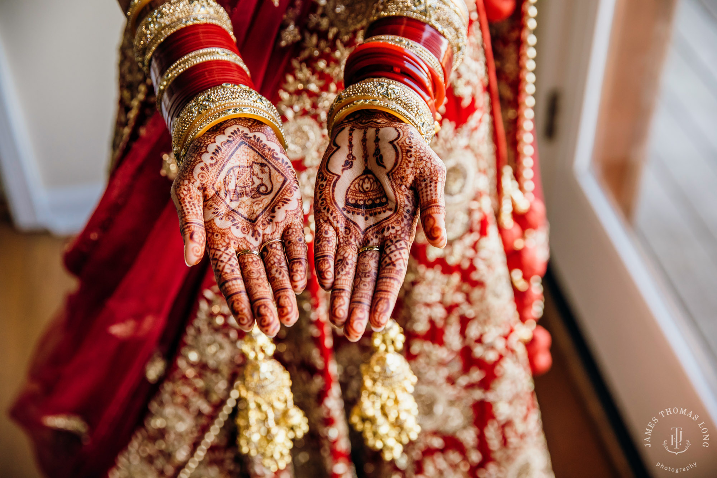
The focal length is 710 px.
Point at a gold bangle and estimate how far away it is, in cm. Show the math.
Location: (221, 112)
Edges: (170, 128), (271, 103)
Size in the image = √((271 - 170)² + (128 - 103)²) = 104 px
Physical size ≈ 7.1 cm
Depth = focal length · physical size / size in the image = 710 · 7.1 / 104 = 48.5 cm
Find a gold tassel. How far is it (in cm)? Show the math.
Location: (267, 406)
Edges: (254, 324), (276, 471)
Size in the image = √((276 - 254)² + (471 - 324)²) = 149 px
Physical size ≈ 11.6 cm
Depth = focal length · physical size / size in the image = 710 · 11.6 / 149 = 55.3 cm
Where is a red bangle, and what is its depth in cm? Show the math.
Location: (394, 65)
Edges: (350, 54), (444, 85)
Size in the image = √((444 - 350)² + (85 - 54)²) = 99 px
Physical size ≈ 6.9 cm
Depth = focal length · physical size / size in the image = 710 · 6.9 / 99 = 49.5 cm
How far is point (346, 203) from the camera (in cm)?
47.8
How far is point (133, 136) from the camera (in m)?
0.583
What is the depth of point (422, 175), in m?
0.462
